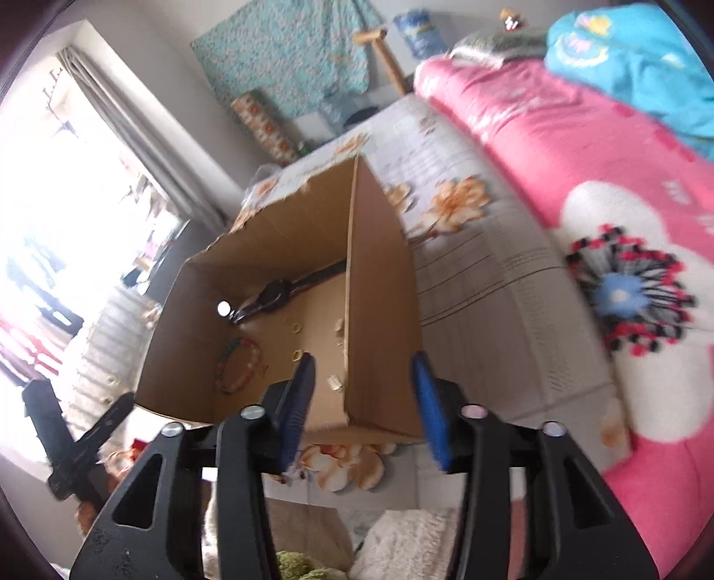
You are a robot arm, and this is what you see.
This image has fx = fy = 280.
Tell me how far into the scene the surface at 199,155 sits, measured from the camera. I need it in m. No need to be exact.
1.42

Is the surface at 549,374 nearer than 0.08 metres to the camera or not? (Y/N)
N

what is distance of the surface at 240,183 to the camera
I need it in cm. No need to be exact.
169

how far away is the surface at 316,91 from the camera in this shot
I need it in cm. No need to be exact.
159

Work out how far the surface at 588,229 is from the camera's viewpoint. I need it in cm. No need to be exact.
16

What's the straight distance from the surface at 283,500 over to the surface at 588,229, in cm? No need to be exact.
35

